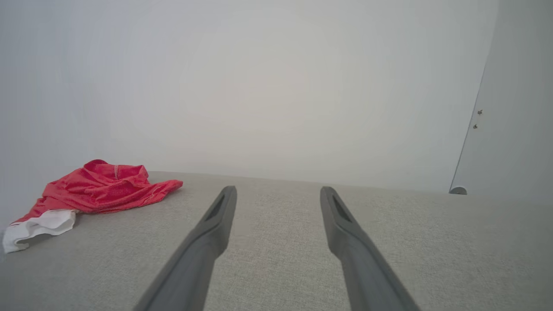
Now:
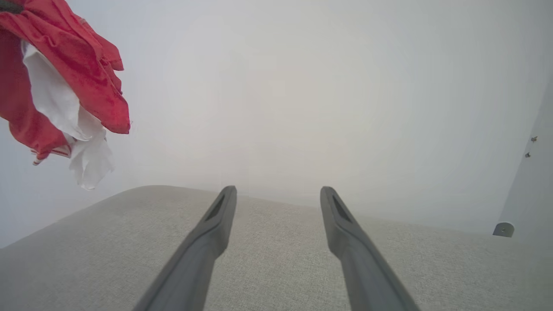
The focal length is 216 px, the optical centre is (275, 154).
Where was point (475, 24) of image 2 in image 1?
[425, 11]
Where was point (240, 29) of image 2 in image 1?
[216, 16]
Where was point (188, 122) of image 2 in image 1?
[169, 110]
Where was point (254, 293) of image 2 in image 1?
[242, 243]
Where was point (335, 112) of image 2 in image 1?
[308, 94]
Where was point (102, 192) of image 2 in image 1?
hidden
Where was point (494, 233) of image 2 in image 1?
[447, 194]
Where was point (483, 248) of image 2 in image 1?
[430, 200]
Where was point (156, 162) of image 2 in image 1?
[138, 151]
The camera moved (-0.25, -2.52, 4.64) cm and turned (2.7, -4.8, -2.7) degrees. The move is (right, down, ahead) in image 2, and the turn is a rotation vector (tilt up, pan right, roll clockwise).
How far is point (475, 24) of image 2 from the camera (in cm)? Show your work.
In image 1: (425, 11)
Lens distortion: too large to triangulate
Depth by eye ≈ 37.1 cm
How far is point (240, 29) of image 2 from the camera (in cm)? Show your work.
In image 1: (216, 16)
Lens distortion: small
With the camera's turn undone = (216, 16) rotated by (-2.7, 4.8, 2.7) degrees = (242, 30)
Shift in x = 242 - 240 = 2 px, too small to triangulate
Depth by eye ≈ 53.1 cm
